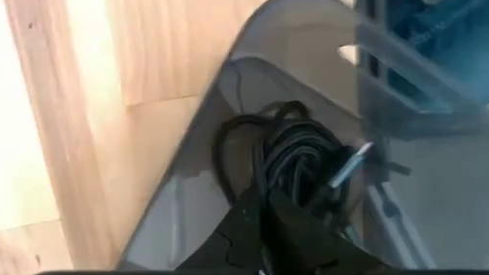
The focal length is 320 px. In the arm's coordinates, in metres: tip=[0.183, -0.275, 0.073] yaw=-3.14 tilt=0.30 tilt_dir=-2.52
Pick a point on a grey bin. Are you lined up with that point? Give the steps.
Grey bin: pixel (206, 159)
Spot straight below the gripper: (214, 160)
Gap right in the picture ≈ -0.005 m
Gap up in the picture ≈ 0.000 m
Picture right, in the arm's axes = (cos(yaw), sin(yaw)) = (cos(-3.14), sin(-3.14)) = (-1.000, -0.002)
Picture up, in the arm's axes = (-sin(yaw), cos(yaw)) = (0.002, -1.000)
Move = gap right * picture right + gap up * picture up = -0.005 * (-1.000, -0.002) + 0.000 * (0.002, -1.000) = (0.005, 0.000) m
Goal = tip + move = (0.183, -0.275) + (0.005, 0.000) = (0.188, -0.275) m
Length of the move = sqrt(0.005^2 + 0.000^2) = 0.005 m
Lined up (within 0.02 m)? 0.005 < 0.02, so yes
